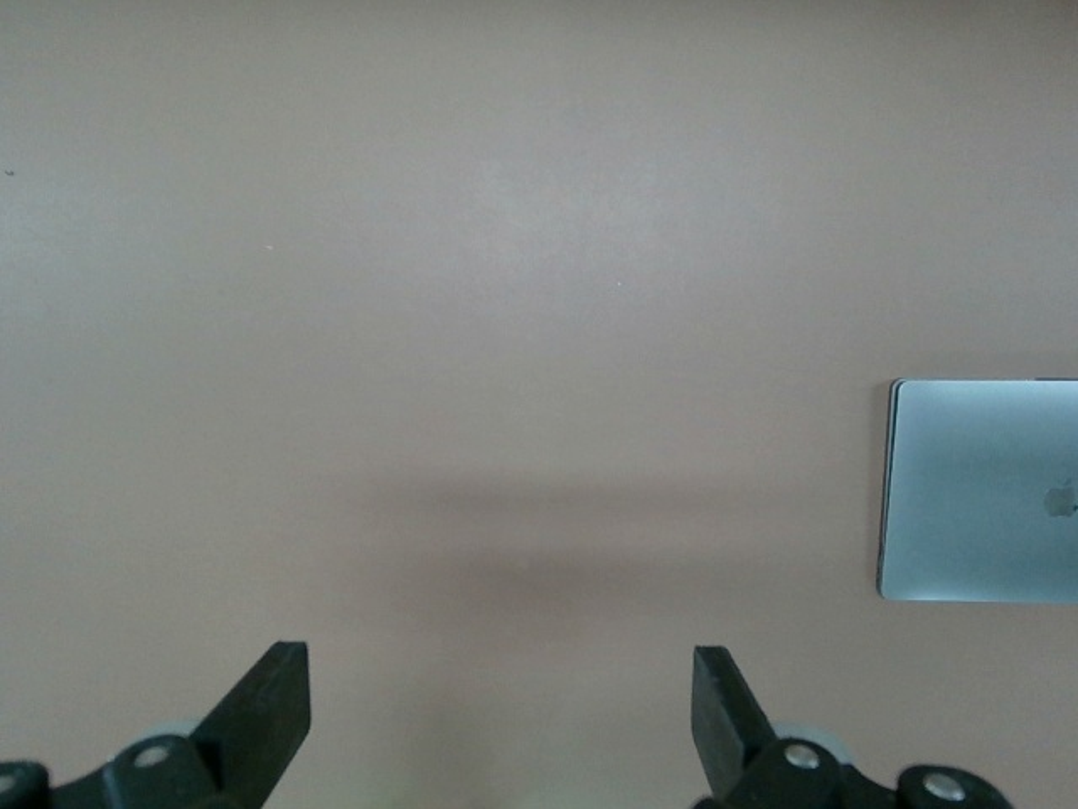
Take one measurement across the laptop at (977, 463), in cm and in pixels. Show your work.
True size ≈ 20.7 cm
Edges: (977, 381), (977, 600)
Apparent size = 600 - 381 = 219 px
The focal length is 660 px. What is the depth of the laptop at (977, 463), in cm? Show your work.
Depth = focal length × true size / apparent size = 660 × 20.7 / 219 = 62.4 cm
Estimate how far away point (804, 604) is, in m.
0.625
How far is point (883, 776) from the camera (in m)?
0.639
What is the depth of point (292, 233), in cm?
61.0
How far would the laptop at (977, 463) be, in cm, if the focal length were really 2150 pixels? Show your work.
Depth = focal length × true size / apparent size = 2150 × 20.7 / 219 = 203.2 cm
